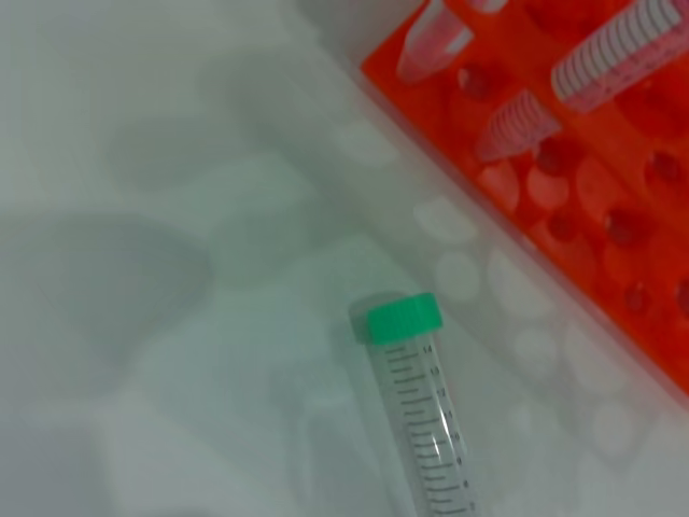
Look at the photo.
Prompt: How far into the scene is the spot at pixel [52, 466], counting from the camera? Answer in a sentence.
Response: It's about 16.2 cm away.

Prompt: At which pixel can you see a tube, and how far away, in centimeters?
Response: [420, 421], 18.4 cm

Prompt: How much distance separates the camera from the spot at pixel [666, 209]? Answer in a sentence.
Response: Its depth is about 17.5 cm.

